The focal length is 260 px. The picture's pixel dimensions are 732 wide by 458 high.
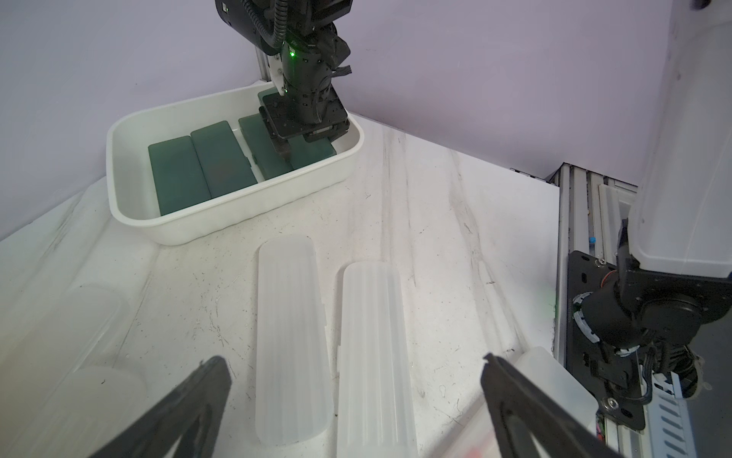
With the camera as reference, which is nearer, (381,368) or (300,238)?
(381,368)

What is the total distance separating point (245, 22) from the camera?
27.3 centimetres

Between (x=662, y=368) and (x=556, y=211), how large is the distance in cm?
23.0

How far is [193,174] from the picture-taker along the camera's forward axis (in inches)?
15.90

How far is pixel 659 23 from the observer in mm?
350

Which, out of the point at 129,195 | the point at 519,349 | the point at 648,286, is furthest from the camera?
the point at 129,195

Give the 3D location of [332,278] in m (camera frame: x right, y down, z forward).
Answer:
(-0.038, 0.067, 0.347)

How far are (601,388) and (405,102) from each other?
21.58 inches

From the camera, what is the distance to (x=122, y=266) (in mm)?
342

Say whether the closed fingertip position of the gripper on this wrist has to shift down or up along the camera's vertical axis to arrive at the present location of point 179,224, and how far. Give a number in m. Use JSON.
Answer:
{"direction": "up", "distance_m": 0.052}

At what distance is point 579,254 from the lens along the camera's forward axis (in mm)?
381

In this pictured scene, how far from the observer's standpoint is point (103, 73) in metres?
0.41

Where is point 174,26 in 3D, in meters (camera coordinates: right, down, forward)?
(-0.344, -0.344, 0.475)

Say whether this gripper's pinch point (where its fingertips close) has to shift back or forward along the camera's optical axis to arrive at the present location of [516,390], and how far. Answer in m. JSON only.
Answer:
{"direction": "back", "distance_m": 0.018}

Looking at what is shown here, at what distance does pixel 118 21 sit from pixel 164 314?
0.44 metres

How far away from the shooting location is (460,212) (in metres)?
0.43

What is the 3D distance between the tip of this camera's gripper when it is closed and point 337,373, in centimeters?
21.6

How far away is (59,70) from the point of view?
367mm

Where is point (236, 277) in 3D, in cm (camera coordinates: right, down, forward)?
(-16.5, 6.5, 34.2)

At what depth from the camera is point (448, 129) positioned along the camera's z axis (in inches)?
22.65

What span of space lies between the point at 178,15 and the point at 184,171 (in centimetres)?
29.7

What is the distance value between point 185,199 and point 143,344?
0.18 meters

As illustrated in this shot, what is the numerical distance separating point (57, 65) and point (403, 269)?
562 millimetres

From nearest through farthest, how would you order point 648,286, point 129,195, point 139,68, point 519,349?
1. point 648,286
2. point 519,349
3. point 129,195
4. point 139,68

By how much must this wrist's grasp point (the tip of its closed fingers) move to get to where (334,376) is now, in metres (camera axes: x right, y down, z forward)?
(-0.028, 0.105, 0.187)

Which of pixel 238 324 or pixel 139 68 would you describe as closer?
pixel 238 324

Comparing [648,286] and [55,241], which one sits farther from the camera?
[55,241]
